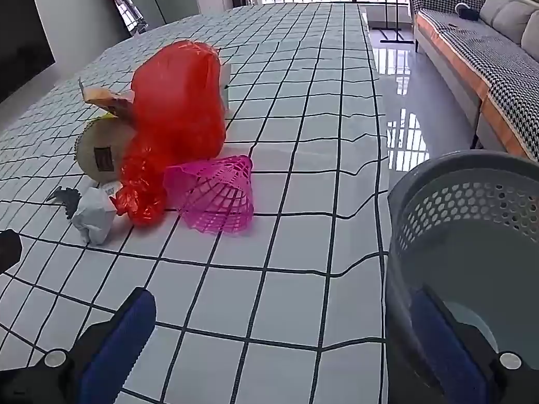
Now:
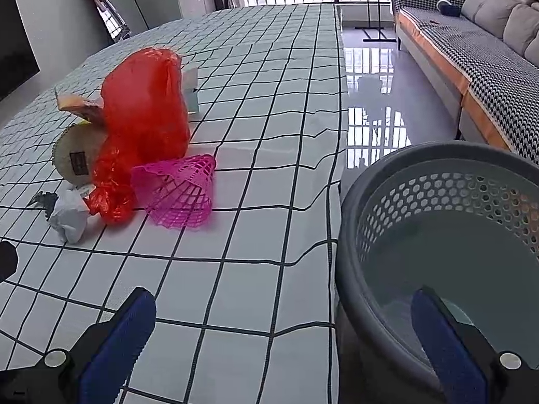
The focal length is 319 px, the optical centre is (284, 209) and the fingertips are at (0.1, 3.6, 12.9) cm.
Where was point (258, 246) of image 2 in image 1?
[302, 255]
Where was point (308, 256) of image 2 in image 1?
[357, 268]
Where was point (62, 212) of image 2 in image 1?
[87, 211]
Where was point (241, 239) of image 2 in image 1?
[283, 247]
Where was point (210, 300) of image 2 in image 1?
[253, 312]
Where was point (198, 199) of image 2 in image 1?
[234, 202]
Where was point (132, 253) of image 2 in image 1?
[163, 257]
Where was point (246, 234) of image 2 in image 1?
[288, 242]
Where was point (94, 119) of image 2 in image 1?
[122, 114]
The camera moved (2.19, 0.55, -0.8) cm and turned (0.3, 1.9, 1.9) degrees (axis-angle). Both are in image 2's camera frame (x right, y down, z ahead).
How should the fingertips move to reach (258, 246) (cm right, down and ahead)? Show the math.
In image 1: (302, 255)
Lens distortion: small
With the camera's turn undone = (302, 255) rotated by (-0.3, -1.9, -1.9) degrees = (293, 256)
Parallax in x = 293 - 258 = 35 px
Pixels from centre = 293 - 284 = 9 px
Depth = (focal length · move right - pixels from centre · move ahead) / parallax = (319 · 2.19 - 9 · (-0.8)) / 35 = (698.61 - (-7.2)) / 35 = 705.81 / 35 = 20.2 cm
Right of the camera = (x - centre x) · depth / focal length = (258 - 284) · 20.2 / 319 = -1.6 cm
Down from the camera = (y - centre y) · depth / focal length = (246 - 209) · 20.2 / 319 = 2.3 cm
Offset = (right, down, depth) - fingertips = (-1.6, 2.3, 20.2) - (0.1, 3.6, 12.9) = (-1.7, -1.3, 7.3) cm
Between the fingers? no
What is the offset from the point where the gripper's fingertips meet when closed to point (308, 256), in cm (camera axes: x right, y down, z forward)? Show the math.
In image 1: (357, 268)
Lens distortion: small
With the camera's turn undone = (357, 268) rotated by (-0.3, -1.9, -1.9) degrees = (348, 267)
Parallax in x = 348 - 308 = 40 px
Pixels from centre = 348 - 284 = 64 px
Depth = (focal length · move right - pixels from centre · move ahead) / parallax = (319 · 2.19 - 64 · (-0.8)) / 40 = (698.61 - (-51.2)) / 40 = 749.81 / 40 = 18.7 cm
Right of the camera = (x - centre x) · depth / focal length = (308 - 284) · 18.7 / 319 = 1.4 cm
Down from the camera = (y - centre y) · depth / focal length = (256 - 209) · 18.7 / 319 = 2.8 cm
Offset = (right, down, depth) - fingertips = (1.4, 2.8, 18.7) - (0.1, 3.6, 12.9) = (1.3, -0.8, 5.8) cm
Between the fingers? no
